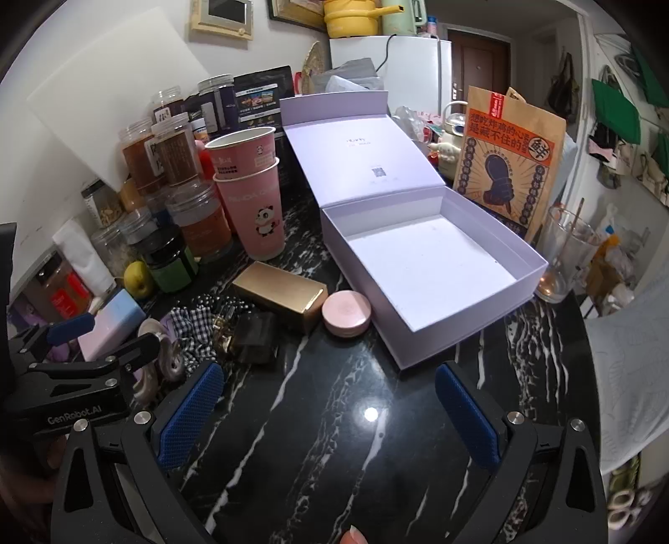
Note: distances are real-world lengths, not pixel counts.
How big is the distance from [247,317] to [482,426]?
8.78 inches

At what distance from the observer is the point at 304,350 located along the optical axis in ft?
0.836

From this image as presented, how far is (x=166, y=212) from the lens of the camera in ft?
1.109

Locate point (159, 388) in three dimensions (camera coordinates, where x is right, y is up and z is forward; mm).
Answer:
(-188, -113, 224)

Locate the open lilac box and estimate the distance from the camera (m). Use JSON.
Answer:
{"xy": [435, 268], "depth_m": 0.318}

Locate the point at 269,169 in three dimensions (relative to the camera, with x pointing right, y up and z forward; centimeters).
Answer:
(-7.1, 13.7, 27.5)

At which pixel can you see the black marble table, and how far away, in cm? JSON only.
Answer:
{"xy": [335, 439], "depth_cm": 18.8}

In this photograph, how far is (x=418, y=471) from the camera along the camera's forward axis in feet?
0.519

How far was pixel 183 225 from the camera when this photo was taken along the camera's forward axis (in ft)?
1.059

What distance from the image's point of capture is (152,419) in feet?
0.204

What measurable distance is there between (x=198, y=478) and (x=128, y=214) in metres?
0.389

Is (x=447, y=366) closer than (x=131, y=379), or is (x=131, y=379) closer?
(x=447, y=366)

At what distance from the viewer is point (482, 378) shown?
0.682 feet

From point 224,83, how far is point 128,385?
433mm

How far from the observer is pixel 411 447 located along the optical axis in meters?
0.175

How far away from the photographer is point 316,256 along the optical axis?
0.359m

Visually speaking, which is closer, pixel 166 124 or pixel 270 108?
pixel 166 124

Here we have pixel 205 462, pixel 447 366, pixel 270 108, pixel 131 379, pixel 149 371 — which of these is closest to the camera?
pixel 447 366

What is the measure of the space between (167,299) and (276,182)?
8.98 inches
